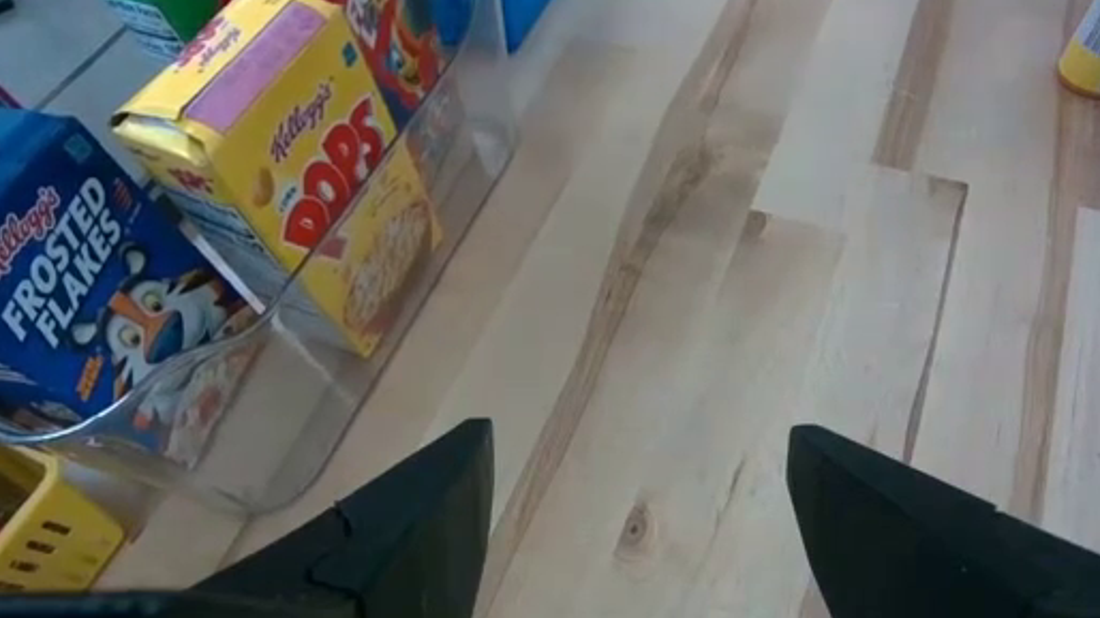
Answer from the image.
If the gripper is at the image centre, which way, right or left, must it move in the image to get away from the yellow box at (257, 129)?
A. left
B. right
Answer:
B. right
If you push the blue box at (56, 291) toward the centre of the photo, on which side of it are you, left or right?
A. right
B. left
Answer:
B. left
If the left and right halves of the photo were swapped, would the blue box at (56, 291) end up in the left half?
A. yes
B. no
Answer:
B. no
